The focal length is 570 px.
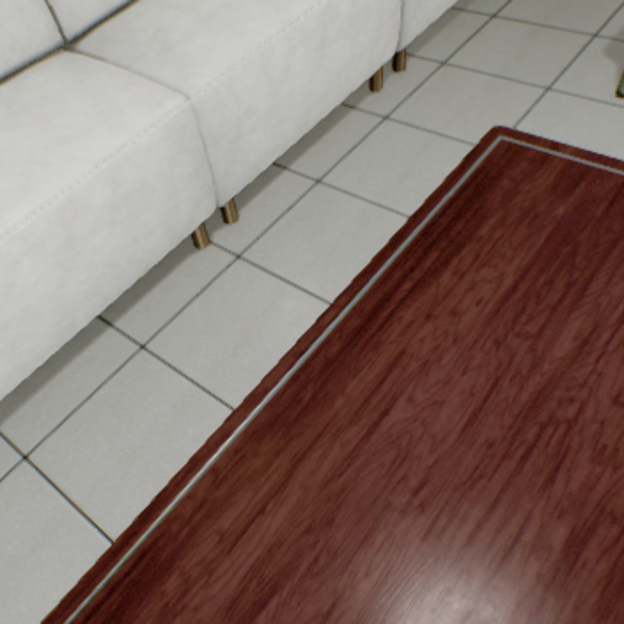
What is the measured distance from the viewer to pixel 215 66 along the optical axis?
5.93 feet

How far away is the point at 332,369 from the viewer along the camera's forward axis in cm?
114

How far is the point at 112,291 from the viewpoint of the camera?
1.79 m

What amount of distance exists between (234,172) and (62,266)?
731 mm

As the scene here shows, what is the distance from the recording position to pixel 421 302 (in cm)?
123

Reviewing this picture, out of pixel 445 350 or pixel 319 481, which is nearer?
pixel 319 481

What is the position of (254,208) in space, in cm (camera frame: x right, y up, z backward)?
(-24, 41, -229)

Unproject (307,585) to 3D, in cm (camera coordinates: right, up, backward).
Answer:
(-1, -44, -88)

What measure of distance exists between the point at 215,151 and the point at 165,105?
0.80 feet

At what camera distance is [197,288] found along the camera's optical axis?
2.04m

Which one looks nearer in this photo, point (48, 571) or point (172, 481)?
point (172, 481)

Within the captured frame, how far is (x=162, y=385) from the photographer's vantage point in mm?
1779

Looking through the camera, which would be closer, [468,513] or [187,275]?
[468,513]

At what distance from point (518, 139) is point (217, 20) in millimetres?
1081

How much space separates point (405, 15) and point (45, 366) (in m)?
2.06

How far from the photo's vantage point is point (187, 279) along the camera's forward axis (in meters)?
2.07

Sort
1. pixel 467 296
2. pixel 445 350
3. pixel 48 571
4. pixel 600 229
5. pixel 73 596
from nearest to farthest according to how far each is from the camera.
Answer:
pixel 73 596 < pixel 445 350 < pixel 467 296 < pixel 600 229 < pixel 48 571

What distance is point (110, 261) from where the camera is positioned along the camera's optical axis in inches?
67.3

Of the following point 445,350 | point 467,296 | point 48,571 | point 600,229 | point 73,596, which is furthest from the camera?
point 48,571

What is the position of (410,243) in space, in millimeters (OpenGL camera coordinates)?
(221, 153, -1342)

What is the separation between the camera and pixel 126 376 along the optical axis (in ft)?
5.94

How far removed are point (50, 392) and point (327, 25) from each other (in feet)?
5.29

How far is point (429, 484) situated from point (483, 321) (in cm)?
37
